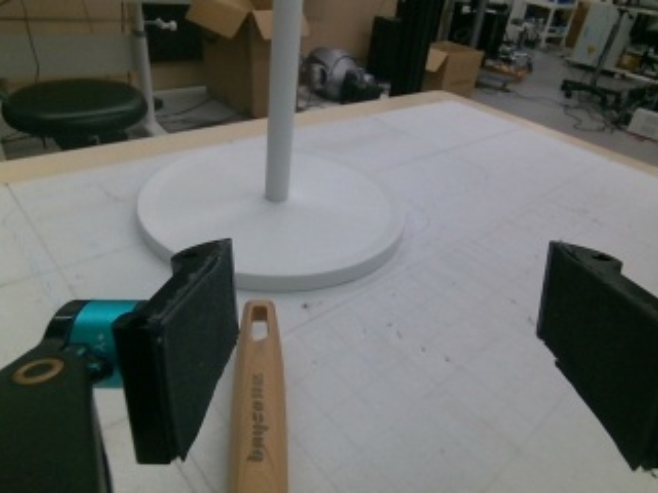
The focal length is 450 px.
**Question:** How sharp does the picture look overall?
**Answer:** The picture looks a bit soft and grainy, especially in the background.

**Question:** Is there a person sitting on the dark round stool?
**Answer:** No, it's empty.

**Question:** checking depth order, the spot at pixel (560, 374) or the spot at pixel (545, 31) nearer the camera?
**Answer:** The spot at pixel (560, 374) is the nearer one.

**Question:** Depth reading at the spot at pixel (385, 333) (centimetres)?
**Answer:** 26.3 cm, roughly.

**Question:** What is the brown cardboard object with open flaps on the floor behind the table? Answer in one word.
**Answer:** Box

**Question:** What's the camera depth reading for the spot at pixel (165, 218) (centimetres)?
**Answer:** About 32.2 cm from the camera.

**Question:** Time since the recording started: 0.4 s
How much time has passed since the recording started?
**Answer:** 0.4 s have passed since the recording started.

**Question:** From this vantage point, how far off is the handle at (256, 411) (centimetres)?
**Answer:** The handle at (256, 411) sits about 18.7 cm away.

